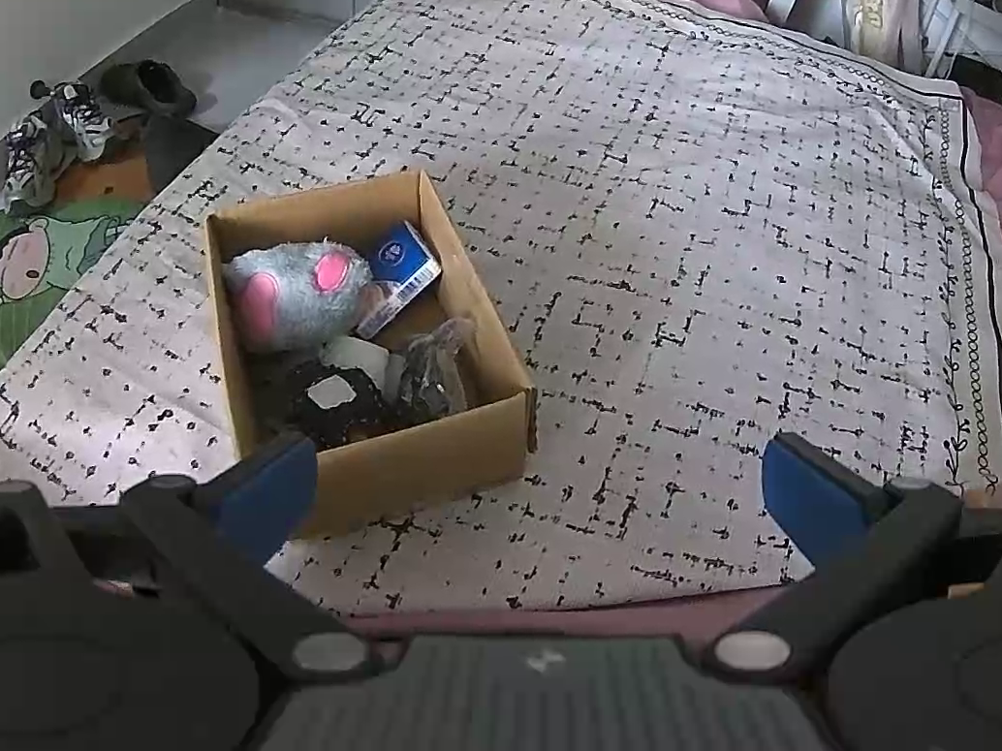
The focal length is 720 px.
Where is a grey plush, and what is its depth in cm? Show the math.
Location: (297, 290)
Edge pixels: (292, 242), (320, 346)
Span in pixels = √((320 - 292)² + (346 - 242)²) = 108 px
Physical span ≈ 6.4 cm
Depth = focal length × physical span / span in pixels = 720 × 6.4 / 108 = 42.7 cm
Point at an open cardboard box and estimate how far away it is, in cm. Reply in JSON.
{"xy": [394, 479], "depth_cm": 35.6}
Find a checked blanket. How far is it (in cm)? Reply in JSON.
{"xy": [646, 224], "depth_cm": 58.4}
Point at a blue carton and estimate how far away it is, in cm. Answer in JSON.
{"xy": [405, 265], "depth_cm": 46.1}
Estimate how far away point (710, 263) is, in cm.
55.7
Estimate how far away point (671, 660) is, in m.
0.06
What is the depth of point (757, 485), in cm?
41.9
